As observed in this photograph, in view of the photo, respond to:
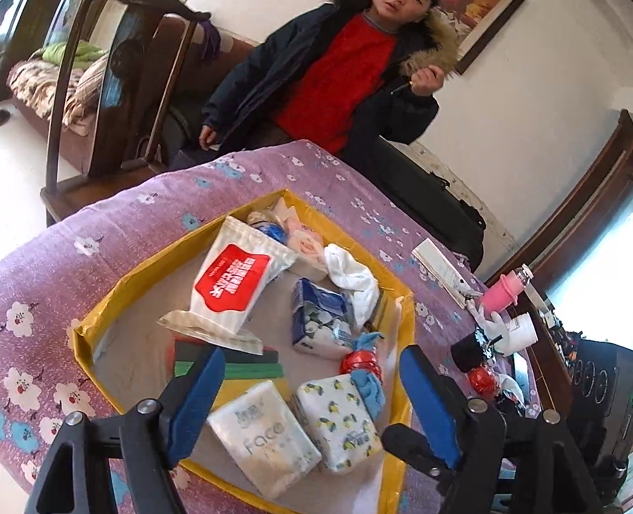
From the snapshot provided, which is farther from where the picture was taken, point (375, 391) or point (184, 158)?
point (184, 158)

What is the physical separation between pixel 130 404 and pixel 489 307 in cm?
85.1

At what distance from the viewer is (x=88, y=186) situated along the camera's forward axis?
0.539m

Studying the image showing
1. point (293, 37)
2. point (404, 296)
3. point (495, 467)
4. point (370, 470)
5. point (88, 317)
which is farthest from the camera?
point (293, 37)

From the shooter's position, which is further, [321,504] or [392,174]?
[392,174]

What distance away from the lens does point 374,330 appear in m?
0.306

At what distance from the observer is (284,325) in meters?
0.252

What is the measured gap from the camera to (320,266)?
1.039 ft

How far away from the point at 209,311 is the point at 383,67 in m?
0.788

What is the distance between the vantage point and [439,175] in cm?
172.2

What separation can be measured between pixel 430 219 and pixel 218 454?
5.661ft

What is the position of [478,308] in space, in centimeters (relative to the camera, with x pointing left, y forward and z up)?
(-43.2, 64.9, -13.1)

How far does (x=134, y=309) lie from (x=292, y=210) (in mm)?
249

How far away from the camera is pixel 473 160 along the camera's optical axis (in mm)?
1623

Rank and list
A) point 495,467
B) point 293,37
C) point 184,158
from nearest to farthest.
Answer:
point 495,467 → point 293,37 → point 184,158

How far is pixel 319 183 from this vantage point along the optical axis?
592mm

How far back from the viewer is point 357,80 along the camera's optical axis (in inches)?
26.66

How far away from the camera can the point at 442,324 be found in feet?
1.529

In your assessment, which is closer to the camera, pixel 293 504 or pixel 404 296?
pixel 293 504

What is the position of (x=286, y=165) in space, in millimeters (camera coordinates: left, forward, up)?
(60, 546, 187)

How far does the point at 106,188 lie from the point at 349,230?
0.635 metres

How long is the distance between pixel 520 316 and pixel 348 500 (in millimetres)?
646

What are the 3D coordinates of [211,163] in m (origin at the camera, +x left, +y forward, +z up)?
(0.159, 0.389, 0.144)
